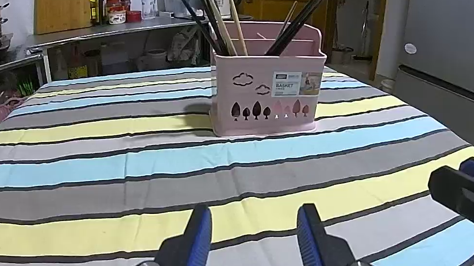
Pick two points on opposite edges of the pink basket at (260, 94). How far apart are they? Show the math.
Physical size ≈ 13.9 cm
Opposite edges: (215, 77), (321, 81)
Apparent size = √((321 − 215)² + (81 − 77)²) = 106 px
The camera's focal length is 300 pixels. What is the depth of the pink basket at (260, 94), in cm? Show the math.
Depth = focal length × physical size / apparent size = 300 × 13.9 / 106 = 39.3 cm
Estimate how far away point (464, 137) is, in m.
1.074
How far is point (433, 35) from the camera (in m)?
1.064
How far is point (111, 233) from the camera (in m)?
0.227
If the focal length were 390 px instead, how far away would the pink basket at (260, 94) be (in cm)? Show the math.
Depth = focal length × physical size / apparent size = 390 × 13.9 / 106 = 51.1 cm
